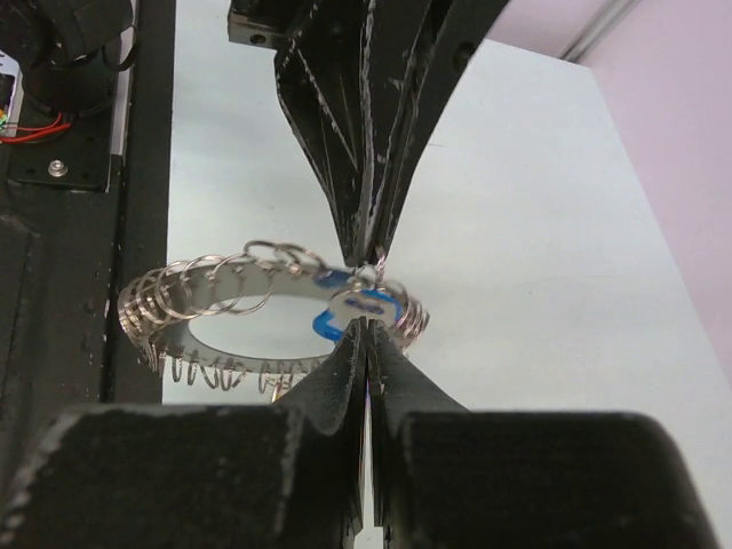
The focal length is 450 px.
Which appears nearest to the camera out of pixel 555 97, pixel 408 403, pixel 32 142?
pixel 408 403

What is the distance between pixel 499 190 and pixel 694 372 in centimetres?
35.7

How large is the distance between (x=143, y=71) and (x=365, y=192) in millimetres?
424

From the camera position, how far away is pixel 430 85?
153mm

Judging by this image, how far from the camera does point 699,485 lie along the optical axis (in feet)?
1.678

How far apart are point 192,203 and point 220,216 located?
28 mm

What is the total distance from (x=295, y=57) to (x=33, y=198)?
0.318 metres

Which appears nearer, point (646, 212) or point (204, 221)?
point (204, 221)

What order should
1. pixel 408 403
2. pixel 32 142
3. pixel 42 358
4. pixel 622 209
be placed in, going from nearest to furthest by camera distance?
pixel 408 403, pixel 42 358, pixel 32 142, pixel 622 209

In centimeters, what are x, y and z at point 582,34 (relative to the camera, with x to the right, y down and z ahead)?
(37.8, -43.3, 79.1)

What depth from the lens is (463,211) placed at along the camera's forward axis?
556 mm

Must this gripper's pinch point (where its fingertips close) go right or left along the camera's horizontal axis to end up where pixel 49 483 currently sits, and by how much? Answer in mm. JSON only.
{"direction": "left", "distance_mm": 21}

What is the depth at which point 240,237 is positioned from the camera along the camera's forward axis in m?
0.429

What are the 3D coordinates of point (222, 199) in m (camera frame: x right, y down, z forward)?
(-0.146, -0.076, 0.438)

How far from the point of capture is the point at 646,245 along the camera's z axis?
66.6cm

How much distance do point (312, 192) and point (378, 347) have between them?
1.269ft

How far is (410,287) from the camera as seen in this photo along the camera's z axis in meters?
0.479

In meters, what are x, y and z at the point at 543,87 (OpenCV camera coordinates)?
(0.287, -0.315, 0.737)

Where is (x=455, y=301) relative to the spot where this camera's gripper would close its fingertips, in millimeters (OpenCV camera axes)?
(94, 10, 345)

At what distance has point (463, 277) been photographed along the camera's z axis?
512mm

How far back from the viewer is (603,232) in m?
0.641

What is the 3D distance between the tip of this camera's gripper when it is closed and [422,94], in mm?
82

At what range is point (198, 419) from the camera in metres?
0.035

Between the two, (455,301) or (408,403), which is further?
(455,301)

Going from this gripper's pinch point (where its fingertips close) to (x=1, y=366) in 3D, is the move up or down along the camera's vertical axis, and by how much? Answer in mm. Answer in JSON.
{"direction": "down", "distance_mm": 46}

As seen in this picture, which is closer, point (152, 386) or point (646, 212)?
point (152, 386)

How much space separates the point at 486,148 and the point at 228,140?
13.71 inches
